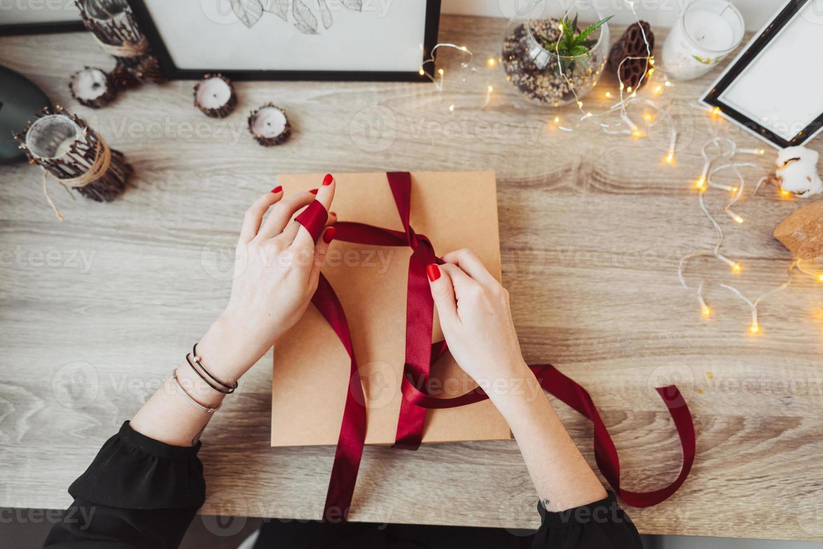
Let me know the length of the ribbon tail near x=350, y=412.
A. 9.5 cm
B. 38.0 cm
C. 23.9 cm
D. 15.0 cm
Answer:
C. 23.9 cm
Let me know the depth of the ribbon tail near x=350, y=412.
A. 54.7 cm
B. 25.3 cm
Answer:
A. 54.7 cm
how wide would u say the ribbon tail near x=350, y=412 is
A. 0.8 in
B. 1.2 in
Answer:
A. 0.8 in
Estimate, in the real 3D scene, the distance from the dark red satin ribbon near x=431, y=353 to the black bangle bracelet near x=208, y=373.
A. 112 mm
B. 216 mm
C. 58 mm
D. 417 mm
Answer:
B. 216 mm
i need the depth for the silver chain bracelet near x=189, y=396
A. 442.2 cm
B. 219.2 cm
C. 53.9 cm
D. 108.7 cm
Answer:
C. 53.9 cm
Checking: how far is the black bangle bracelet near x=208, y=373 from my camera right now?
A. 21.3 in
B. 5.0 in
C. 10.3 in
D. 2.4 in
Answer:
A. 21.3 in
